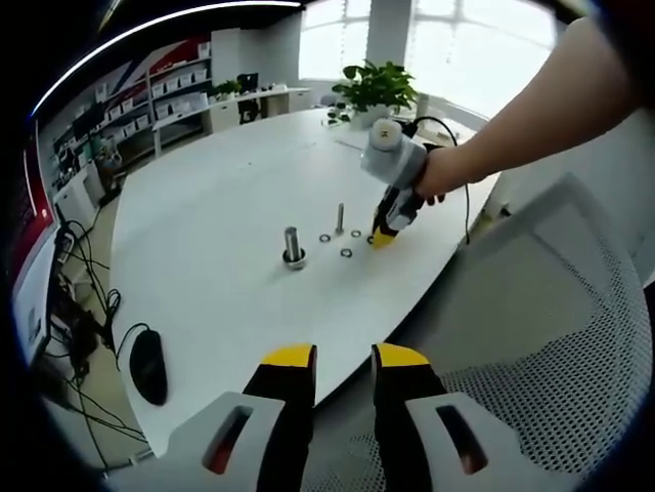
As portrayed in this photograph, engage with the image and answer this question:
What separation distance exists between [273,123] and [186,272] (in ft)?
3.135

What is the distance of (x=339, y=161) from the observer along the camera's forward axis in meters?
0.613

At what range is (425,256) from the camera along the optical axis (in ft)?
1.203

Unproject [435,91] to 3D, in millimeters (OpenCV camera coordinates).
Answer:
(1251, -2072, 2093)

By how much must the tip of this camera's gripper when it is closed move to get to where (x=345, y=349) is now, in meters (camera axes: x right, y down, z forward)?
(0.009, 0.074, 0.128)

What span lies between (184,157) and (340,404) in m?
1.000

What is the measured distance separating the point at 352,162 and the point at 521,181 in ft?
6.828

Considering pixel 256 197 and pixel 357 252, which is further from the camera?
pixel 256 197

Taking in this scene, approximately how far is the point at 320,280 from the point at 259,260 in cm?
10.9

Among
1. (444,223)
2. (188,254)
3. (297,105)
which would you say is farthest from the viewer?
(297,105)

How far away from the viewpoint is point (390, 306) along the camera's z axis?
296mm

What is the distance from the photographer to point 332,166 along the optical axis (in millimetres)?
587

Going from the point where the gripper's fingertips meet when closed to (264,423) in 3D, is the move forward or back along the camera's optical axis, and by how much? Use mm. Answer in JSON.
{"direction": "back", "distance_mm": 78}

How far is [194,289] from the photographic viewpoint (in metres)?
0.290

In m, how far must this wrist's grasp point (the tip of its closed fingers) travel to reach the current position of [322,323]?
0.159

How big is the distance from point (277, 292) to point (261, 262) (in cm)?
6.6

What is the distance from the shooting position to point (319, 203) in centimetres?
45.6

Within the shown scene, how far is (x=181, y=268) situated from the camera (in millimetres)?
315

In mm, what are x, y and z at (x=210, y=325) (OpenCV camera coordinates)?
(-185, 108, 254)

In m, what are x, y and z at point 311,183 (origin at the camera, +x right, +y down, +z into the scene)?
(-0.071, -0.160, 0.512)

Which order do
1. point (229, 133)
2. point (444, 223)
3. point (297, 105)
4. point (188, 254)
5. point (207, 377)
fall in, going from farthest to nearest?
point (297, 105), point (229, 133), point (444, 223), point (188, 254), point (207, 377)

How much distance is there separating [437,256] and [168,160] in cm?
108.9

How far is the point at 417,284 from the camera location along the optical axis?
32.6 cm

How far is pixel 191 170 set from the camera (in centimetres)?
58.6

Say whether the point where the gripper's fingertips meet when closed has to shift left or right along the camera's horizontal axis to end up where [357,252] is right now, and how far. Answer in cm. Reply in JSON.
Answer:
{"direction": "right", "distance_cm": 3.2}

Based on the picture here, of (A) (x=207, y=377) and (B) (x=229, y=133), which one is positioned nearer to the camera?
(A) (x=207, y=377)

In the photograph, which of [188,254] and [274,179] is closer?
[188,254]
